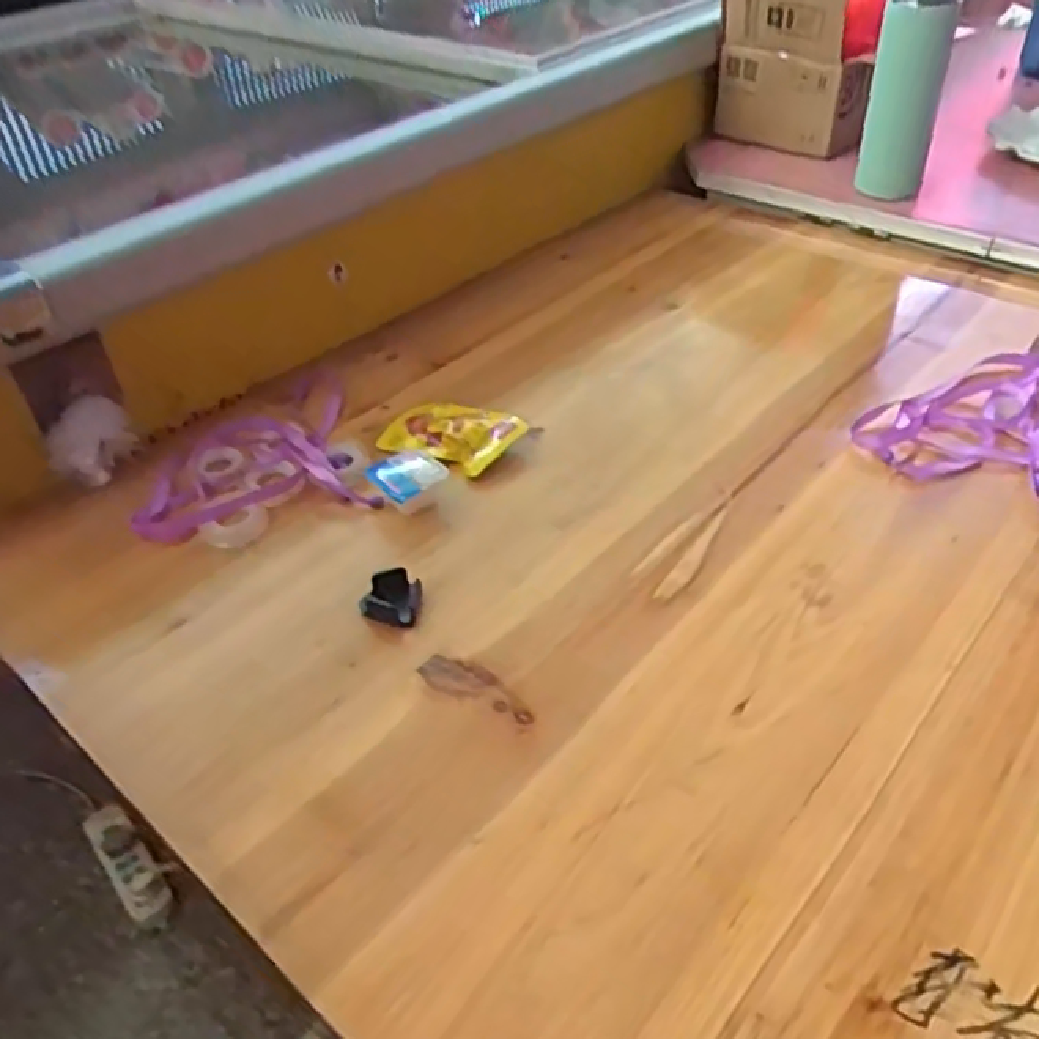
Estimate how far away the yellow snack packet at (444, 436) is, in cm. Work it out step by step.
Opposite edges: (376, 445), (531, 428)
Actual span ≈ 12.0 cm
Span in pixels = √((531 − 376)² + (445 − 428)²) = 156 px
Focal length ≈ 910 px
Distance = focal length × actual span ÷ span in pixels = 910 × 12.0 ÷ 156 = 70.0 cm
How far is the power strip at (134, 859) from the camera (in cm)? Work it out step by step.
Opposite edges: (101, 807), (164, 923)
Actual span ≈ 17.8 cm
Span in pixels = √((164 − 101)² + (923 − 807)²) = 132 px
Distance = focal length × actual span ÷ span in pixels = 910 × 17.8 ÷ 132 = 122.7 cm
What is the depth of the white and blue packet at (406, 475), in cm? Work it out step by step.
Opposite edges: (377, 490), (437, 460)
Actual span ≈ 4.9 cm
Span in pixels = √((437 − 377)² + (490 − 460)²) = 67 px
Distance = focal length × actual span ÷ span in pixels = 910 × 4.9 ÷ 67 = 66.6 cm
